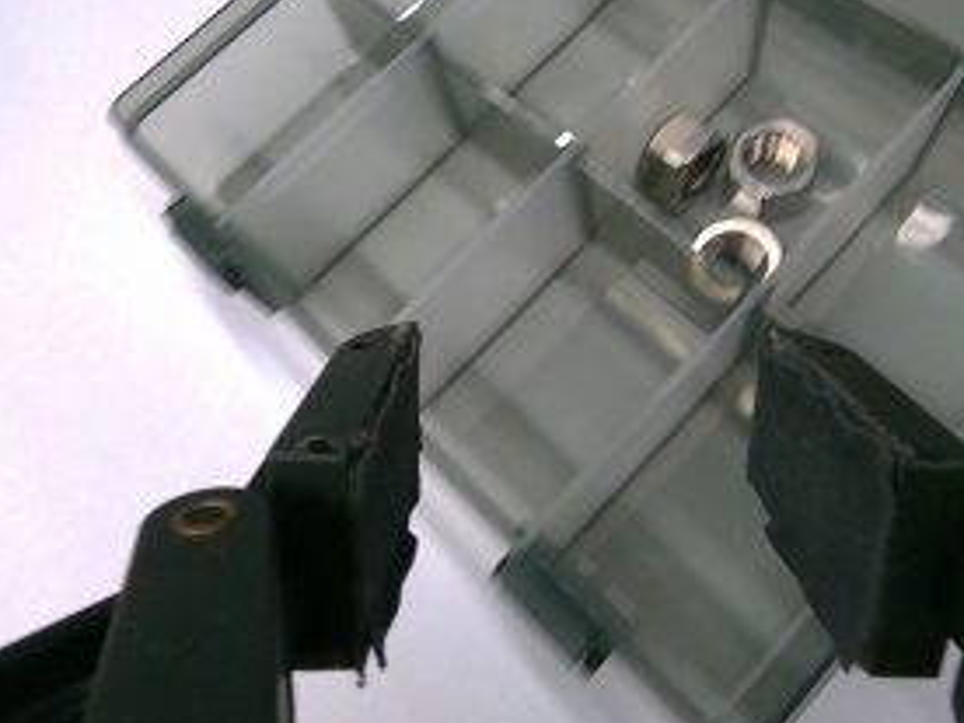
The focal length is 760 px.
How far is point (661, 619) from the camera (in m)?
0.165
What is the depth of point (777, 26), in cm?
19.8
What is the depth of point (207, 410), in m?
0.204
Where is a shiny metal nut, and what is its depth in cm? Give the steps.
Location: (679, 165)
Edges: (656, 200), (706, 124)
Apparent span = sqrt((706 - 656)^2 + (200 - 124)^2) = 91 px
Physical span ≈ 2.1 cm
Distance from the camera = focal length * physical span / apparent span = 760 * 2.1 / 91 = 17.5 cm
